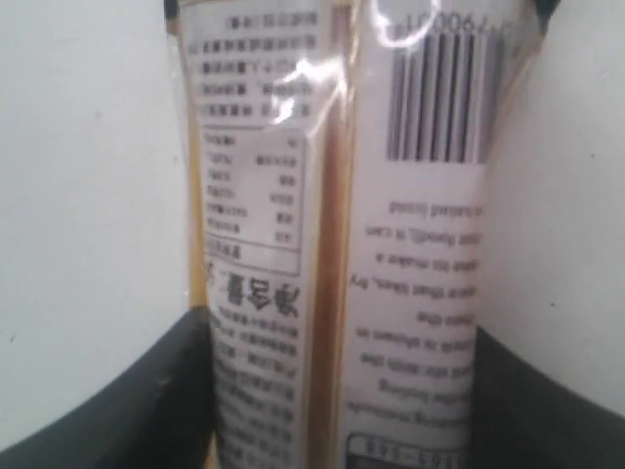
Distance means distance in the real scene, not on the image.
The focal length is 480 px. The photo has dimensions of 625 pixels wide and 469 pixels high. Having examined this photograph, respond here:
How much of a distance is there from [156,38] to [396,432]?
0.104m

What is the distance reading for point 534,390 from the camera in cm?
9.3

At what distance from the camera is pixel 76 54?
119mm

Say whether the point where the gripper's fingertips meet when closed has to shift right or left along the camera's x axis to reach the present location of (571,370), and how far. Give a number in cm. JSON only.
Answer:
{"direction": "right", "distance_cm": 4.2}

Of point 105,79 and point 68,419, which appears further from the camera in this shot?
point 105,79

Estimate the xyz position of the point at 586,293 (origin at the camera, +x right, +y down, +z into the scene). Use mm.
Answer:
(67, 16, 123)

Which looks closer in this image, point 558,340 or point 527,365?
point 527,365

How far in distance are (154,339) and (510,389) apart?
0.253 ft

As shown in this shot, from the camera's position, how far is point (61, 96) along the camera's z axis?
0.395 feet

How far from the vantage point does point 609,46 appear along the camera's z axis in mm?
114

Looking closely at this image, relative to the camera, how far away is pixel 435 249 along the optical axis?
8.4 centimetres

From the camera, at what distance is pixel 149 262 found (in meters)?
0.126

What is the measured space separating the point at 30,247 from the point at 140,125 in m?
0.043

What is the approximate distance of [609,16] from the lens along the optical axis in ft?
0.371

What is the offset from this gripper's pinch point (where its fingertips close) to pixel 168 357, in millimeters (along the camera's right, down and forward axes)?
(-31, -8, -24)

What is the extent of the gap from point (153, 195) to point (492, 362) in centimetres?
8.8

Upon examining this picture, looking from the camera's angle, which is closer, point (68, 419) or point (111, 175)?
point (68, 419)

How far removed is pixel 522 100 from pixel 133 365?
0.107m

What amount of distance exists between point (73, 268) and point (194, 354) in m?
0.050

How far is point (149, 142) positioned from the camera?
12.2cm

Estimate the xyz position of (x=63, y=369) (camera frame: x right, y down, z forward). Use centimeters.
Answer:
(-6.7, 3.7, 12.9)

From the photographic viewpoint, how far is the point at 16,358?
12.9 cm

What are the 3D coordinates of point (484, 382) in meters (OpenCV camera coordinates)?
(0.033, 0.031, 0.097)

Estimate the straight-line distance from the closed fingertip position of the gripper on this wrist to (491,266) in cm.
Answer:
4.9
